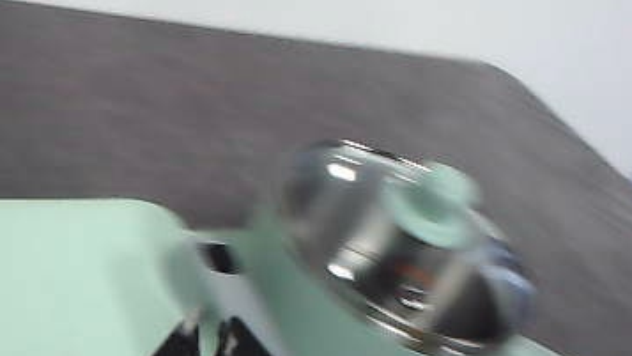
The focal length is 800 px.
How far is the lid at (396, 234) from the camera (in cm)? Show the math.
Real size ~ 14.9 cm
Opposite edges: (287, 165), (524, 316)
Size in the image = sqrt((524 - 287)**2 + (316 - 165)**2) = 281 px
Distance from the camera = focal length * real size / size in the image = 800 * 14.9 / 281 = 42.4 cm
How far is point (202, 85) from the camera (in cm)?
79.1
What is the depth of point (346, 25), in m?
1.01
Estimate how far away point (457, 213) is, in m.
0.42
